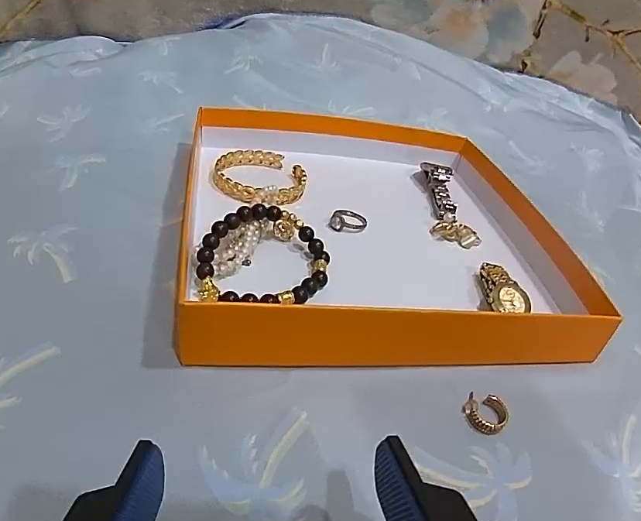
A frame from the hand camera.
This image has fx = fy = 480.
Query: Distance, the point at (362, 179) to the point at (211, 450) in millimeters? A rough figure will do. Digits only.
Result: 227
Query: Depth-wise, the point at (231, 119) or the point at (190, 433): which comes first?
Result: point at (190, 433)
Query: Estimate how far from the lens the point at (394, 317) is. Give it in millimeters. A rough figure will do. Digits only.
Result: 175
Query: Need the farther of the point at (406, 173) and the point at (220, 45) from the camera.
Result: point at (220, 45)
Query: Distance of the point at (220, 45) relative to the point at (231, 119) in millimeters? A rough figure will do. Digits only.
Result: 204
